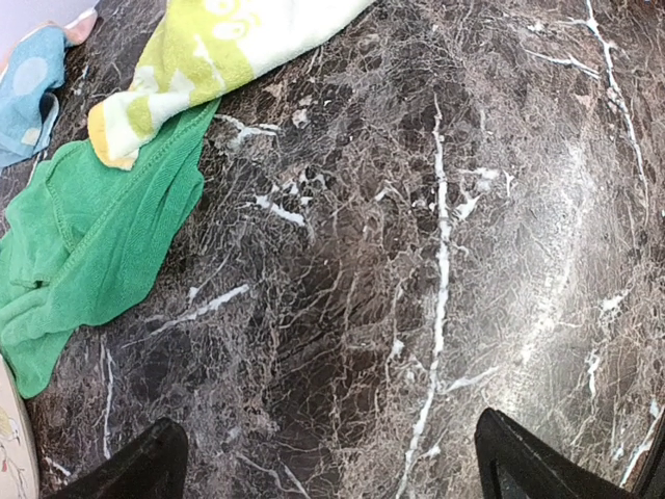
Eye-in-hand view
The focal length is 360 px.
The fingertips would draw level with the blue towel at pixel (x=35, y=68) after a forward move of 0.23m.
The fingertips would draw level with the green towel at pixel (x=86, y=243) after a forward move of 0.12m.
In the gripper's camera frame, the direction toward the blue towel at pixel (x=35, y=68) is up.
The horizontal offset in the image from the tool tip to the blue towel at pixel (x=35, y=68) is 0.29m to the left.
